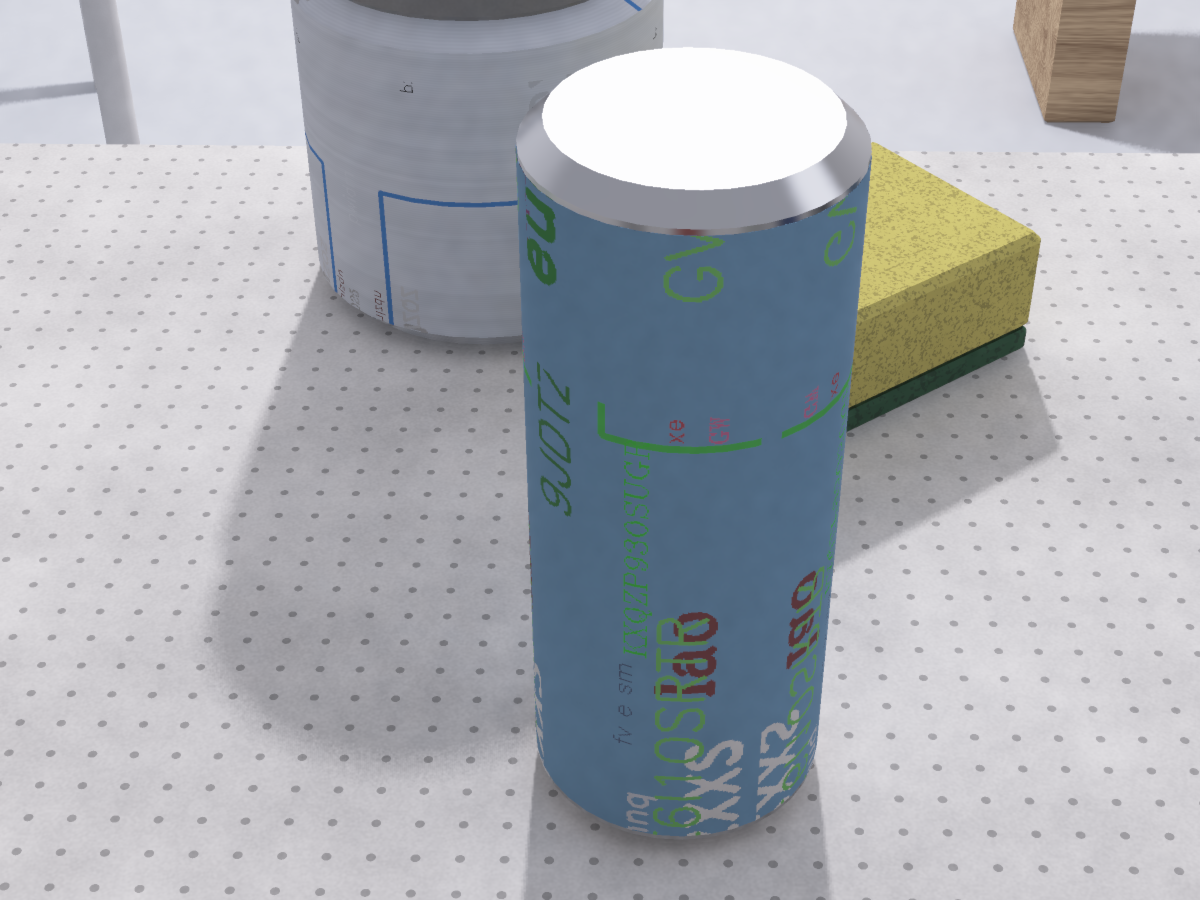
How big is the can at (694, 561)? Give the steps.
Actual size ≈ 13.8 cm
Edges: (694, 48), (694, 838)
Size in pixels = 838 - 48 = 790 px
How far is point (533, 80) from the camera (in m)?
0.423
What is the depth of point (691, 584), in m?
0.301
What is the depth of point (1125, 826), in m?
0.346
